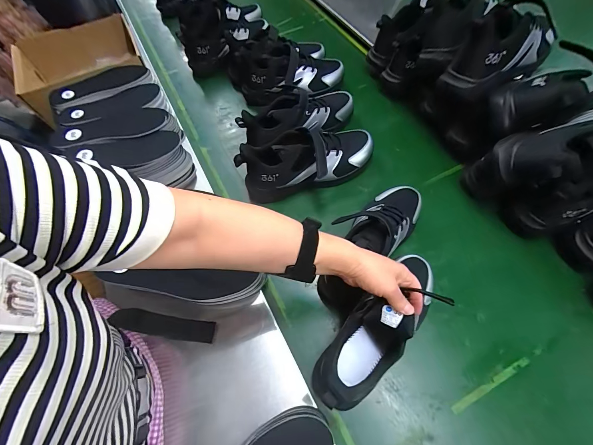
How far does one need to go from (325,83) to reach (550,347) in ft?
2.229

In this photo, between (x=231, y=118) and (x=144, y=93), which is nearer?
(x=144, y=93)

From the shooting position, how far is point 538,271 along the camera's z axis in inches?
18.85

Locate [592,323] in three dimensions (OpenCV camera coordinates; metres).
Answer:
(0.471, 0.161, 0.440)

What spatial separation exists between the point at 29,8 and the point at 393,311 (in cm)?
150.5

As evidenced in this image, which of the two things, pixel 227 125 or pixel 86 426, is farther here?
pixel 227 125

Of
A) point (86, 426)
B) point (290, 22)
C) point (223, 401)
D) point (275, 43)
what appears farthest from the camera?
point (290, 22)

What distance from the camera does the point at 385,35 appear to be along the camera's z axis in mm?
647

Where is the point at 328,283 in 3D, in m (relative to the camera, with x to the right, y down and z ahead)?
(0.053, 0.101, 0.460)

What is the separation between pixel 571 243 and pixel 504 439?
0.336 meters

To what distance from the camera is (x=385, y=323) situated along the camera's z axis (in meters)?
0.367

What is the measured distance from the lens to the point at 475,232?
519mm

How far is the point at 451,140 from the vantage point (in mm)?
577

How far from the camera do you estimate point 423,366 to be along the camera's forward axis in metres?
0.430

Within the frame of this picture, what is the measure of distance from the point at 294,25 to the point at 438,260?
823 millimetres

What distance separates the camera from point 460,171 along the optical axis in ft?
1.912

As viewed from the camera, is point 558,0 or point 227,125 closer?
point 227,125

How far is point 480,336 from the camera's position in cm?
44.3

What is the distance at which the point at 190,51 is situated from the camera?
75.7 cm

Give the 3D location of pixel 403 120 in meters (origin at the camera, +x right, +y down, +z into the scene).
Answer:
(0.258, -0.246, 0.666)

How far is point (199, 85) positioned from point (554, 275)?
903mm

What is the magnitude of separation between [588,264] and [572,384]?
7.76 inches

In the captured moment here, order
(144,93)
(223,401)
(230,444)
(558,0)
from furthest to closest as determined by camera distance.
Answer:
(558,0)
(144,93)
(223,401)
(230,444)
